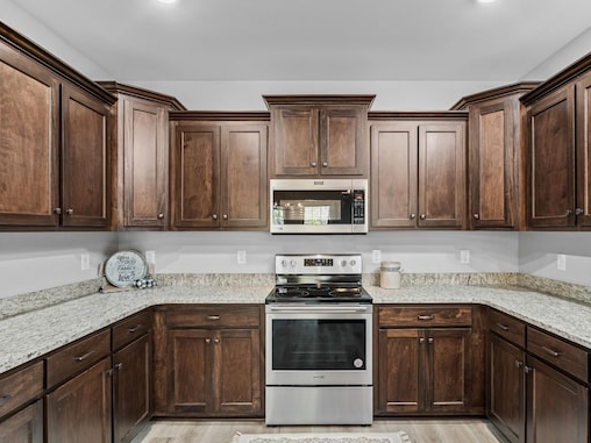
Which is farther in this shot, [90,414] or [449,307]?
[449,307]

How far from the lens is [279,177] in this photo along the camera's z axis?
2.83m

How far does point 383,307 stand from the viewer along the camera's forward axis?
8.31 ft

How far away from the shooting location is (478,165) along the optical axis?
8.81 feet

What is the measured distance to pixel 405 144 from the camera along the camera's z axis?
9.31 feet

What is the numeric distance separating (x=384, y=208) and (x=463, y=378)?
4.63ft

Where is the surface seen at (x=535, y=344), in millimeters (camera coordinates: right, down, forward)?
(1359, 697, 1865)

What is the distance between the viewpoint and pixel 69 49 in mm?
2806

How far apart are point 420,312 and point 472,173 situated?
46.7 inches

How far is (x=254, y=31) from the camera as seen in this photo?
8.28ft

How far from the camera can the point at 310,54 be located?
9.18 feet

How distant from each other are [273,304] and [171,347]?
32.2 inches

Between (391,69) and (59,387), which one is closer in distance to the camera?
(59,387)

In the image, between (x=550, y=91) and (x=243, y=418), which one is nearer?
(x=550, y=91)

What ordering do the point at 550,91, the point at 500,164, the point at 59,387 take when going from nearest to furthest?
the point at 59,387
the point at 550,91
the point at 500,164

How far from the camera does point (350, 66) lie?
2.98 m

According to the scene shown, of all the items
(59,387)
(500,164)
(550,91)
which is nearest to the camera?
(59,387)

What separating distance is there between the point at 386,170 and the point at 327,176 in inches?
19.6

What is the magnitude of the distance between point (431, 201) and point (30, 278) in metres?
2.88

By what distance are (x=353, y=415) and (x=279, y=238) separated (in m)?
1.55

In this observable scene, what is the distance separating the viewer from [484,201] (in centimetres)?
266

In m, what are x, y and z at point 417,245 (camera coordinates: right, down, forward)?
(1.12, 0.22, 3.13)

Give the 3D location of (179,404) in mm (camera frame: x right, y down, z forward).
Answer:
(-836, 1337, 2618)
